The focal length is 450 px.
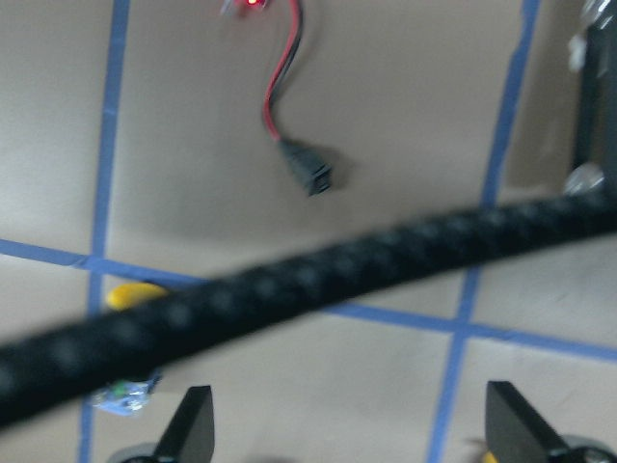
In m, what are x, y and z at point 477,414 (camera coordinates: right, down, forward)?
(0.111, 0.121, 0.299)

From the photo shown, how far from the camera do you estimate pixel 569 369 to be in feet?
0.956

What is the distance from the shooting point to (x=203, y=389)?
14.1cm

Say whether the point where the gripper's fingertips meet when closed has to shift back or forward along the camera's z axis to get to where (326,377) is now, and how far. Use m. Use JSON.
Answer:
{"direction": "forward", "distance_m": 0.140}

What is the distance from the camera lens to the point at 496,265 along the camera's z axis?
0.284 meters

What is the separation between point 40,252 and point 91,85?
4.51 inches

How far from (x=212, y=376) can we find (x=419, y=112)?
0.718 feet

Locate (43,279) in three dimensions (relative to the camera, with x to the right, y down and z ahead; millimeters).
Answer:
(-179, 31, 299)

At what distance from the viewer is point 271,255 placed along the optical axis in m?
0.289

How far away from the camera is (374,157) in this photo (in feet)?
0.911

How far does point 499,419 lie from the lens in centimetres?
13.4

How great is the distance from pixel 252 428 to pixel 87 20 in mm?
284

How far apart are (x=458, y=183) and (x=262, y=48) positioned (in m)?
0.146

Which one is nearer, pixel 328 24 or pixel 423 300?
pixel 328 24

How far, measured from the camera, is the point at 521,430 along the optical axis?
0.390ft

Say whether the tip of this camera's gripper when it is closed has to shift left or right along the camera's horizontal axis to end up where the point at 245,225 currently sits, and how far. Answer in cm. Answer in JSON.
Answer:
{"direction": "left", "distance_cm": 5.5}

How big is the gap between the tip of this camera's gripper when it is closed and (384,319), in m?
0.137

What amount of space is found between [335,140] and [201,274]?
122 mm

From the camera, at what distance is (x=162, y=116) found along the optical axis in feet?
0.918

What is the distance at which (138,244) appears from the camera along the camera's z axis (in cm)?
29.2

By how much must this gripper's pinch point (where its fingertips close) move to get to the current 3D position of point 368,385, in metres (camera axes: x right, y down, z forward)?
(0.026, 0.044, 0.139)

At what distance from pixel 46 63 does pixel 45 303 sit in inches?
6.13

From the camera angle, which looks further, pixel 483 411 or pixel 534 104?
pixel 483 411

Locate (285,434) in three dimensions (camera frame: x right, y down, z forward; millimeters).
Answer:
(-17, 138, 307)
